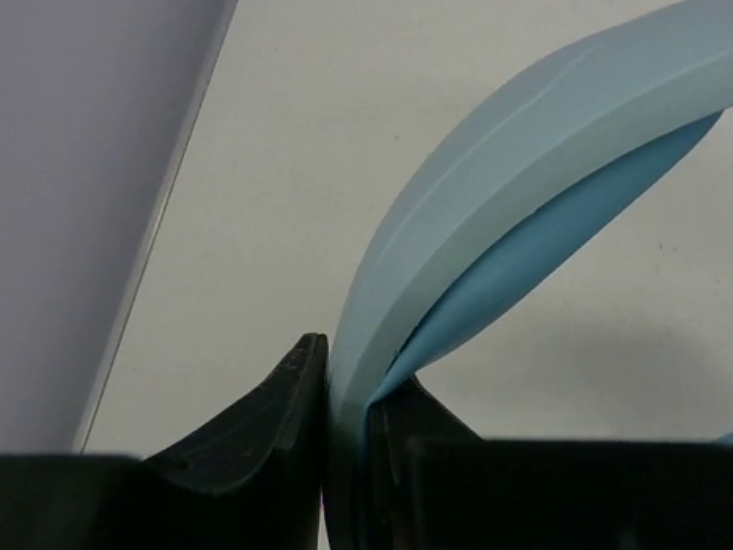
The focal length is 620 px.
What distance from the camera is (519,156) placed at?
3.38 inches

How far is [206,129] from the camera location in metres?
0.508

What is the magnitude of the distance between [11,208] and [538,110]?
1.432 ft

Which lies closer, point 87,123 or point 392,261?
point 392,261

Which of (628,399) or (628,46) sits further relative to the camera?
(628,399)

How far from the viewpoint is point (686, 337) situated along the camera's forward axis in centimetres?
36.4

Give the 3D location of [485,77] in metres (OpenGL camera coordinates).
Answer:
(0.085, 0.142, -0.441)

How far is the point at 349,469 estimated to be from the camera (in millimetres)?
107

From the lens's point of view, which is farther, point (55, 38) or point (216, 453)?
point (55, 38)

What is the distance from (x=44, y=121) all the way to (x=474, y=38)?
1.032 ft

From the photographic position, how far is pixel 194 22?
1.782 feet

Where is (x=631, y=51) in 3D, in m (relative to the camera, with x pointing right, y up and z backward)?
(0.037, 0.031, -0.085)

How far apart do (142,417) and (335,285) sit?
183mm

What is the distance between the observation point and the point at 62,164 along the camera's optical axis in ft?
1.498

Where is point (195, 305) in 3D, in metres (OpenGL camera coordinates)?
(-0.131, -0.024, -0.475)

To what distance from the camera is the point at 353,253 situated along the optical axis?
0.443 metres

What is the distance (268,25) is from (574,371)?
14.41 inches

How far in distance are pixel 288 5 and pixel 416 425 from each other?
49.3cm

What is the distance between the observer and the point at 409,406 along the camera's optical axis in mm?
97

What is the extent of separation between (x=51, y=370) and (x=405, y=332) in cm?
47.5

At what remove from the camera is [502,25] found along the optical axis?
17.56 inches

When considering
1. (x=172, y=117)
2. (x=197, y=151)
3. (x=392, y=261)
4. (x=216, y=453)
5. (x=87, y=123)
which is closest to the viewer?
(x=216, y=453)

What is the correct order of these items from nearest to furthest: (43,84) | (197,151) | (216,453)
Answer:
(216,453), (43,84), (197,151)
